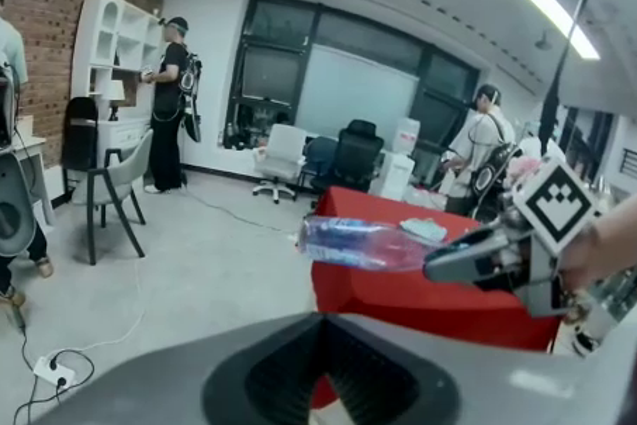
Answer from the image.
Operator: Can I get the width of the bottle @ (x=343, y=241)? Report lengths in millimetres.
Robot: 59
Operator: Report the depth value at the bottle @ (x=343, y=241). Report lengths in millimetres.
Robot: 269
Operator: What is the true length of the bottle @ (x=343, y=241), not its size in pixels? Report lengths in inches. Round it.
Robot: 7
